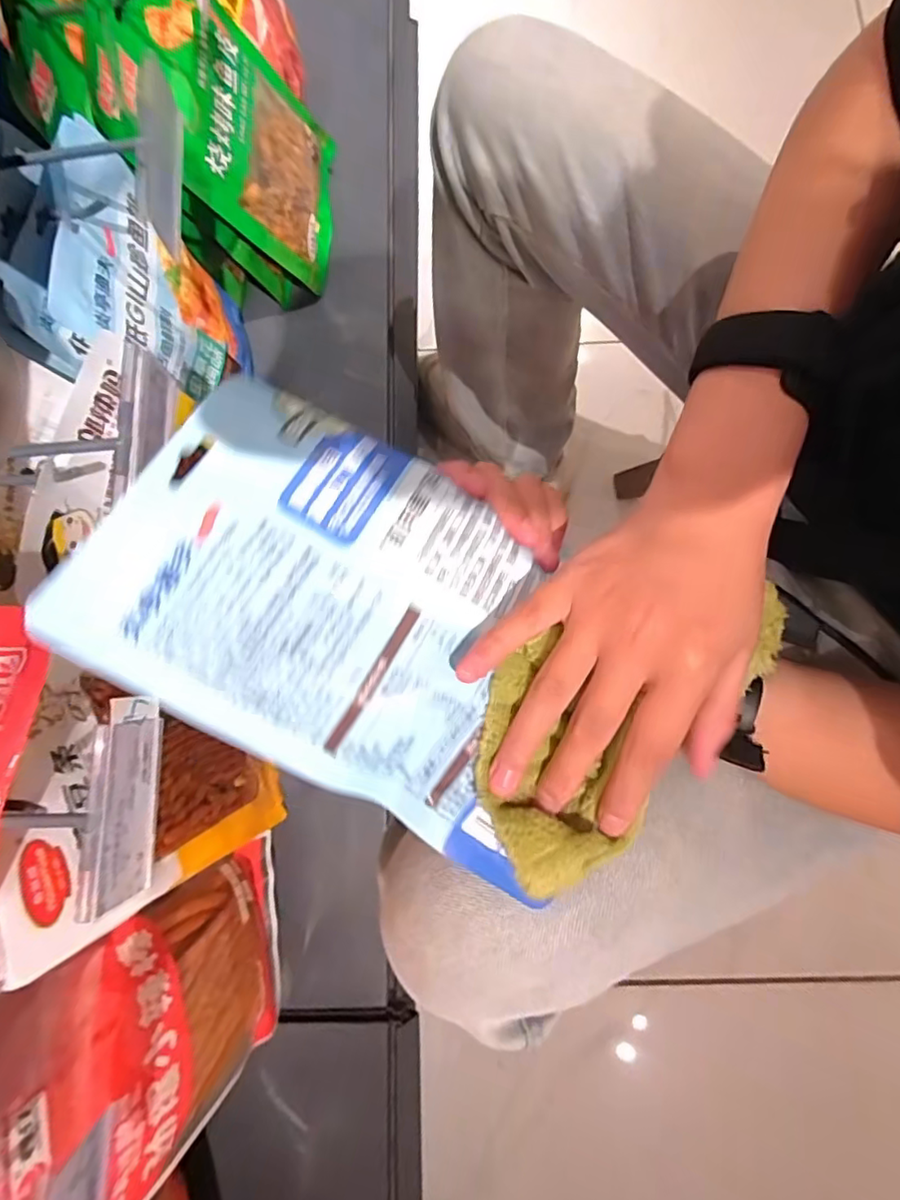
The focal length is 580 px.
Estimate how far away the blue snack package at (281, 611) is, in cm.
23.1
